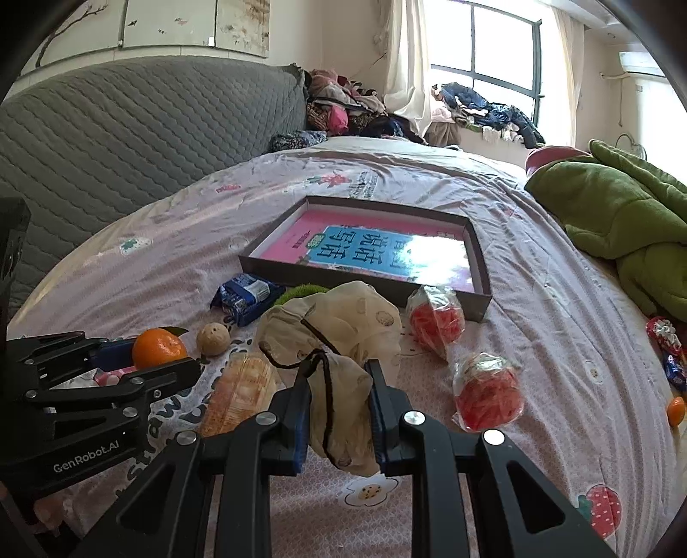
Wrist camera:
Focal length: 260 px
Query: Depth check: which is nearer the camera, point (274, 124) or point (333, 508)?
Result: point (333, 508)
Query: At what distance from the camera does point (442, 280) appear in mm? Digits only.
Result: 315
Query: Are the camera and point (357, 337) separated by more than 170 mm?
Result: No.
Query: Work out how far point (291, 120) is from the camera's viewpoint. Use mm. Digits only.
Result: 1336
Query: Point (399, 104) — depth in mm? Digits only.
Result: 1831
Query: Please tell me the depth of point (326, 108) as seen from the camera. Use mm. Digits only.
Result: 1535
